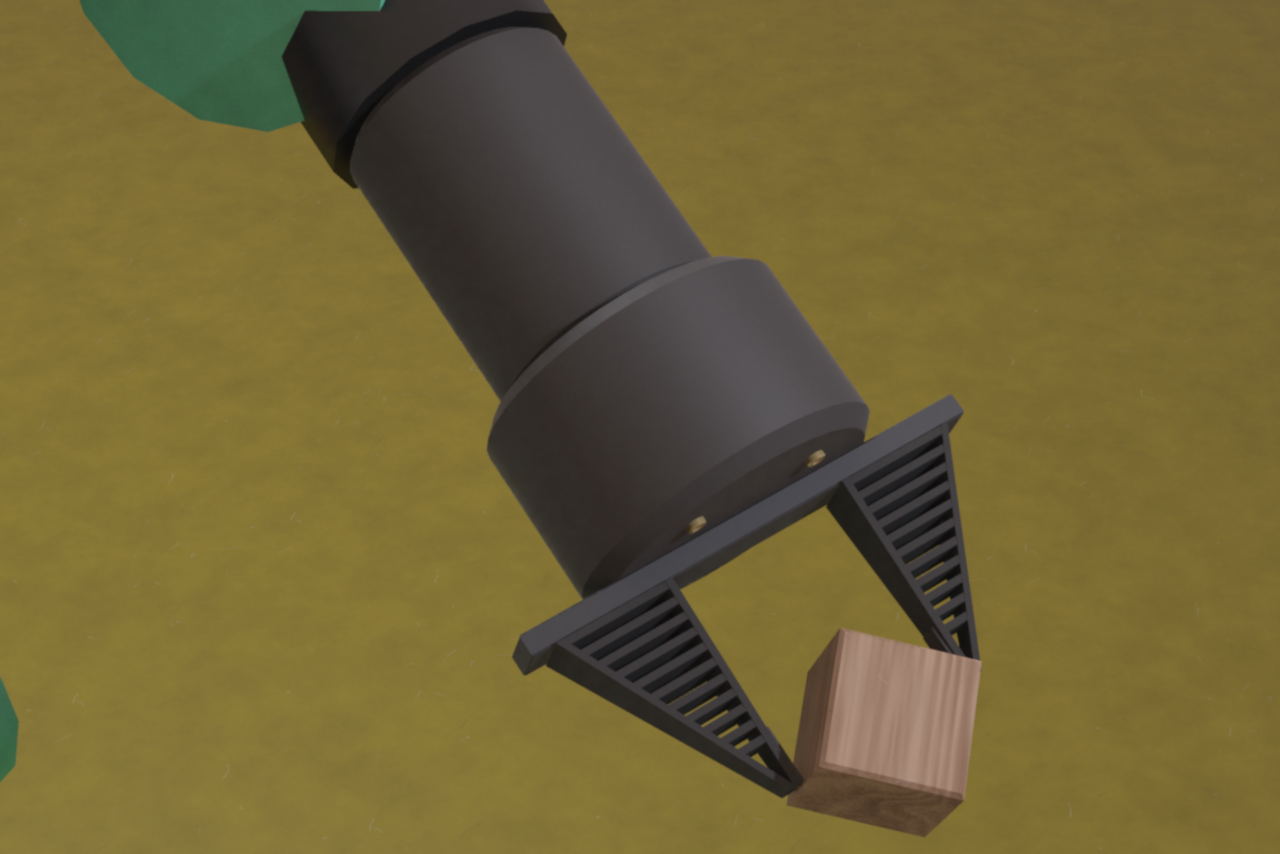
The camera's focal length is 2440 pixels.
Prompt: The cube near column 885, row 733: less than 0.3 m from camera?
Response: No.

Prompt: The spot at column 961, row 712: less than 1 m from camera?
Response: Yes.

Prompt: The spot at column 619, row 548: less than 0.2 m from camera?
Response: No.

